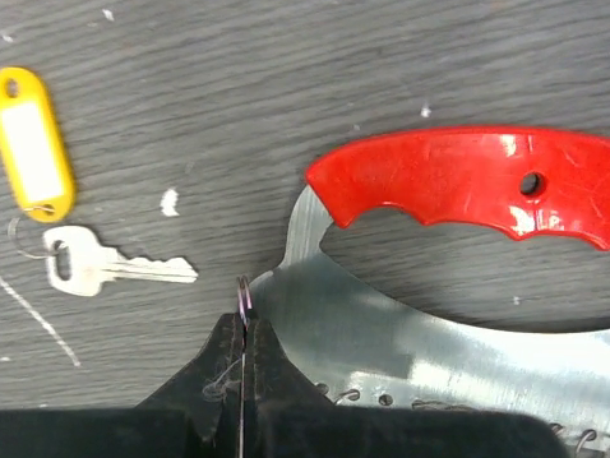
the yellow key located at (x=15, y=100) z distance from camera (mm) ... 155
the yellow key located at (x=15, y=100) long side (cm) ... 5
